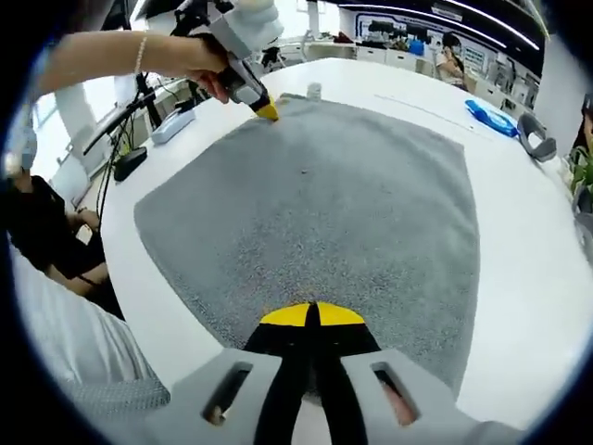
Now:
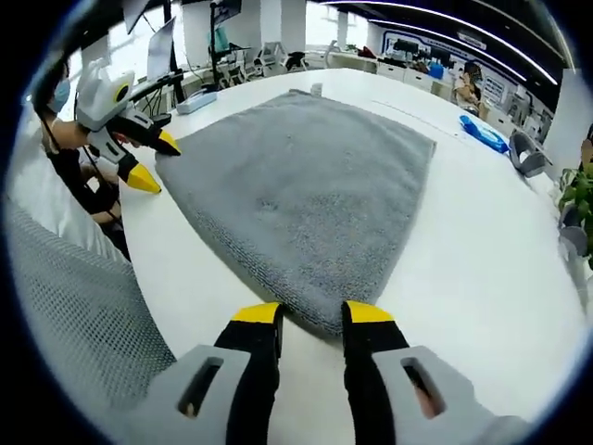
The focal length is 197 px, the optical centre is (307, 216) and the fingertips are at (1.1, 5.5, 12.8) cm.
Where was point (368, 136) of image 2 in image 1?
[397, 155]
